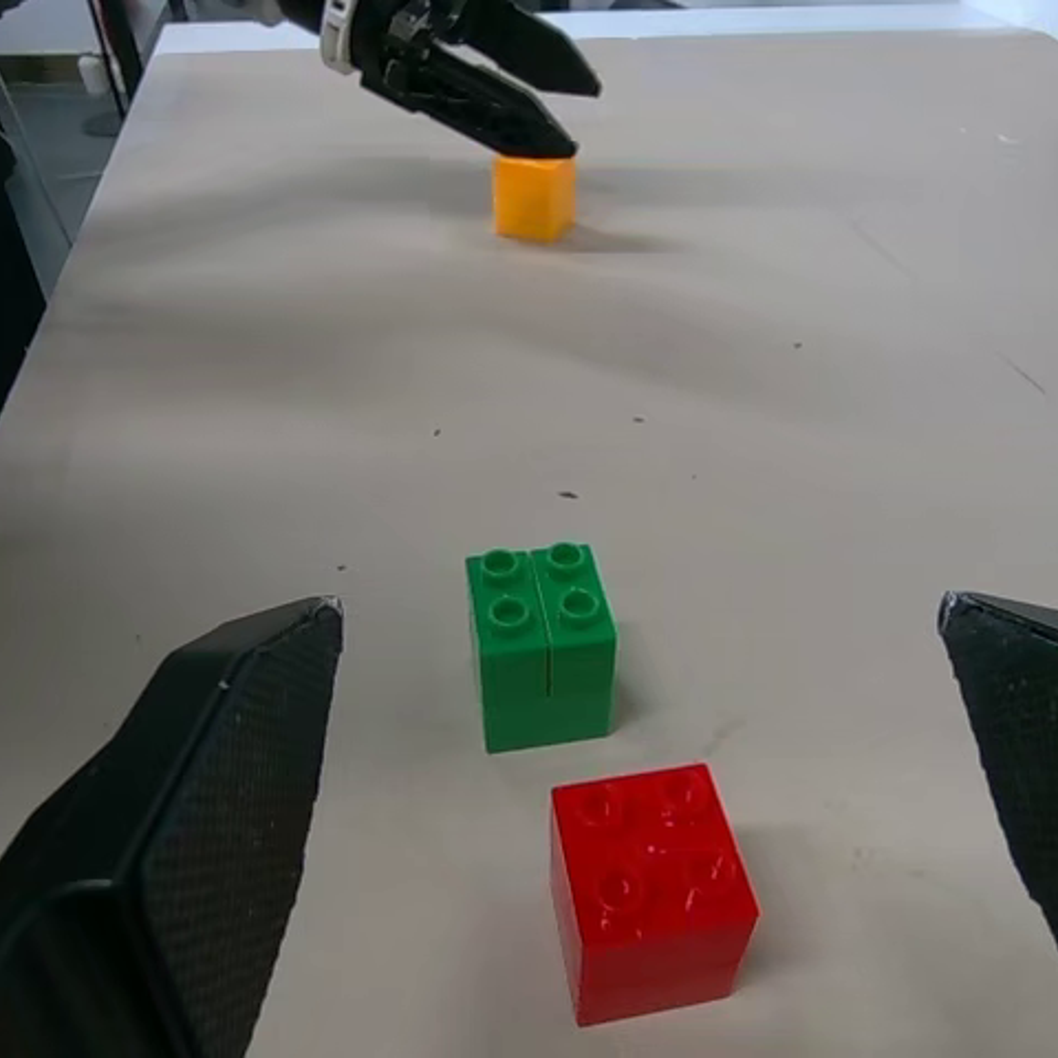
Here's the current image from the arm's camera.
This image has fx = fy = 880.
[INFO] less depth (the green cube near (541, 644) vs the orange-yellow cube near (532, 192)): The green cube.
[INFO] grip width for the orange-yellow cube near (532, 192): 0.039 meters.
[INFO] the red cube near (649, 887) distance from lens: 0.138 meters.
